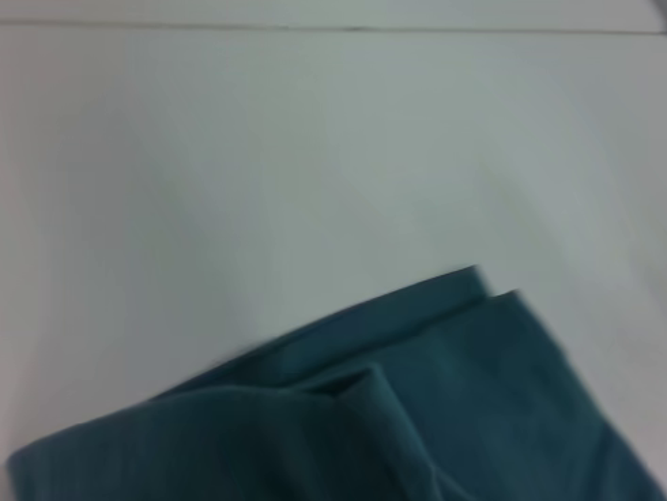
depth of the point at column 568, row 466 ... 0.494 meters
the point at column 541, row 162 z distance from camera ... 0.656 meters
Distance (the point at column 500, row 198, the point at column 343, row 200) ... 0.144 meters
